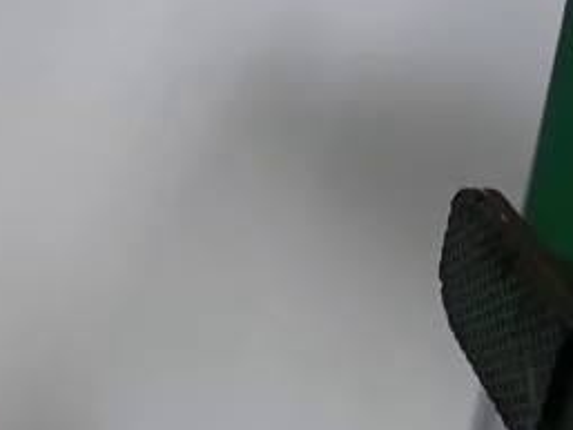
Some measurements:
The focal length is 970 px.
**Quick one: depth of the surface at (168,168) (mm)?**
Estimated at 437 millimeters.

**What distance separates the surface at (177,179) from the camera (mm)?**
436 millimeters from the camera.

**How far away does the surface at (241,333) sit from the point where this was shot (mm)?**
Estimated at 428 millimeters.

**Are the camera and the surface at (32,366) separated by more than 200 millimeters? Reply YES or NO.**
YES.

